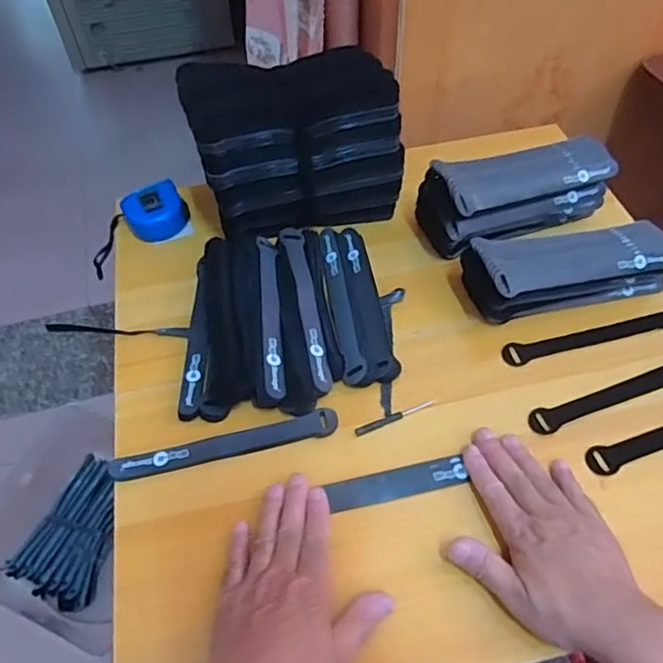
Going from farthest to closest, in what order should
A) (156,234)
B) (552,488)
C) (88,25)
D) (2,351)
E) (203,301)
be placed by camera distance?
(88,25) → (2,351) → (156,234) → (203,301) → (552,488)

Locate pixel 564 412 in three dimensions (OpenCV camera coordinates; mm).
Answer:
(212, 73, 518)

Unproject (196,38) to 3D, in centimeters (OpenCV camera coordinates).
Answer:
(-41.9, -91.1, 176.7)

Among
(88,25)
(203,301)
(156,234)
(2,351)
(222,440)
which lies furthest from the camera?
(88,25)

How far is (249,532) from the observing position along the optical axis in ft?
1.500

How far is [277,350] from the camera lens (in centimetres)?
52.9

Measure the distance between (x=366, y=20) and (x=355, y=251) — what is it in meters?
0.380

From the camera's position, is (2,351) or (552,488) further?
(2,351)

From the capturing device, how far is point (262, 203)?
0.597 meters

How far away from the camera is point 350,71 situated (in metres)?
0.562

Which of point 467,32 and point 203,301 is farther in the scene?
point 467,32

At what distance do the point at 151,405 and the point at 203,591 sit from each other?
0.591ft

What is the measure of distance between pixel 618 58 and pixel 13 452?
1.157m

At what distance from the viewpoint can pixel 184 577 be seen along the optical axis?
0.430m

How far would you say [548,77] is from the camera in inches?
32.03

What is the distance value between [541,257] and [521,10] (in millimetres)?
372

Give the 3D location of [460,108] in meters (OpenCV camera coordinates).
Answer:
(0.186, -0.321, 0.817)

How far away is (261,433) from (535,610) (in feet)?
0.851

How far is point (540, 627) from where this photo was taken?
0.391 meters

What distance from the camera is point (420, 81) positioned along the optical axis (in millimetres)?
767

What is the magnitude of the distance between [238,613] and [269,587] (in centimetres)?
2.7

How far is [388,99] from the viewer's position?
1.848 feet

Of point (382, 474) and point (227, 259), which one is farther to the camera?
point (227, 259)
